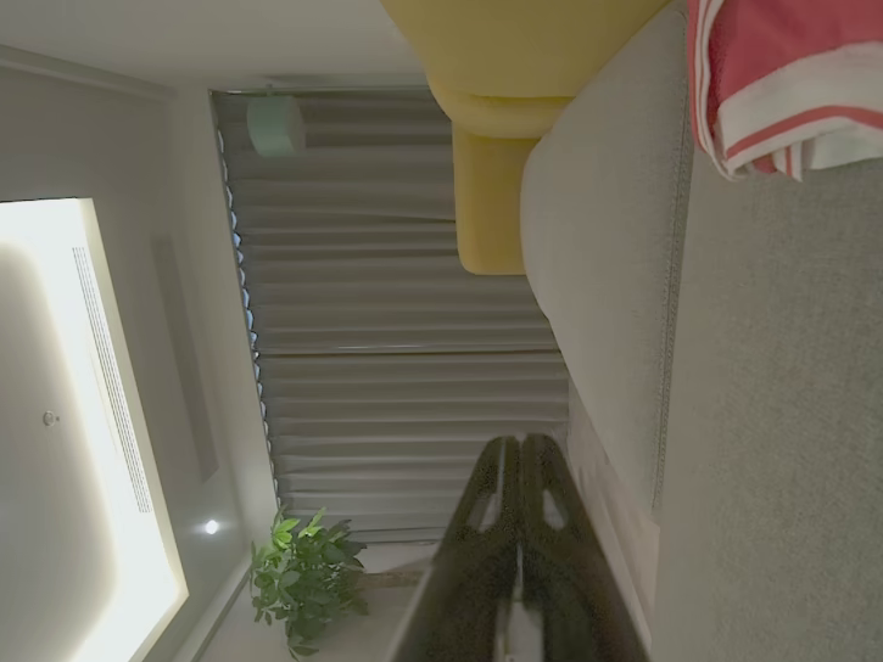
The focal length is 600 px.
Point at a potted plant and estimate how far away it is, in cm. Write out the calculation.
Location: (305, 593)
Endpoints: (256, 614), (353, 540)
Size in the image = sqrt((353 - 256)**2 + (614 - 540)**2) = 122 px
Actual size ~ 72.4 cm
Distance = focal length * actual size / size in the image = 600 * 72.4 / 122 = 356.1 cm
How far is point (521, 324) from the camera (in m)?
3.730
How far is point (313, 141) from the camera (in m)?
3.355
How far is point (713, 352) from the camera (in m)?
0.318
